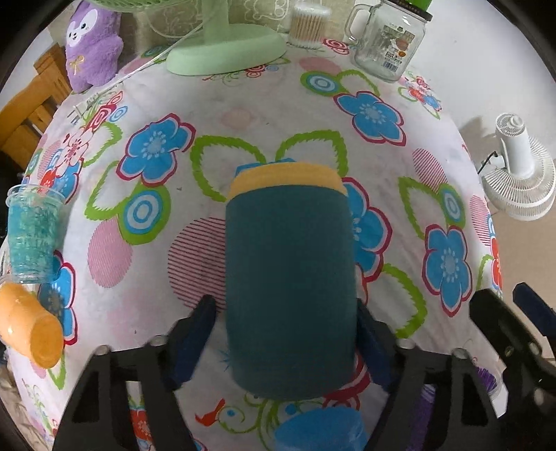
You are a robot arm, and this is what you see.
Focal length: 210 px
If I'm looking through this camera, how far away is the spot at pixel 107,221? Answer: 13.4 centimetres
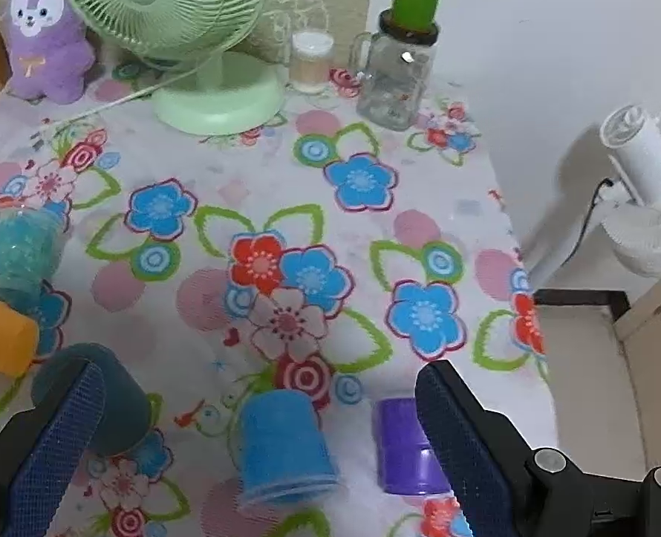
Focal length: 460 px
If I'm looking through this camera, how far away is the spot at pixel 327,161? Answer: 52.1 centimetres
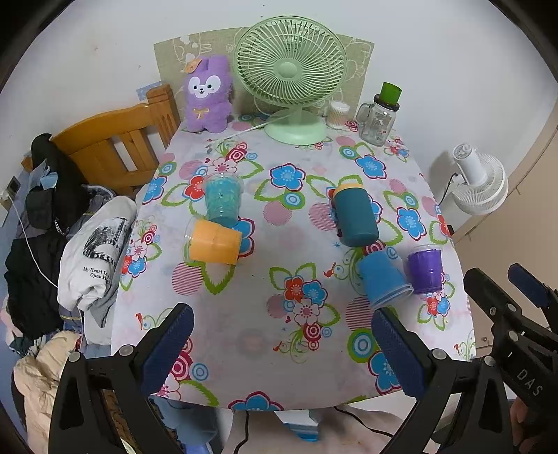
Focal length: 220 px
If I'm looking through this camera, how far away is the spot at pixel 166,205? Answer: 39.8 centimetres
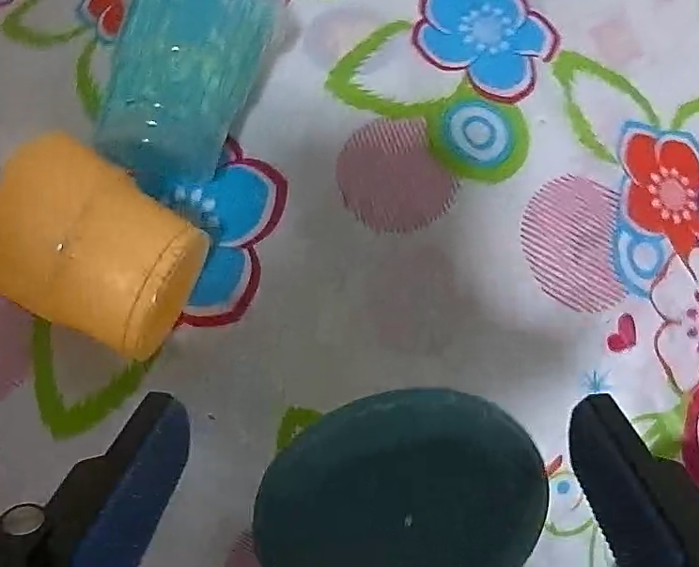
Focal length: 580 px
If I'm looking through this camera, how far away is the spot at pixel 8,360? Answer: 22.0 centimetres
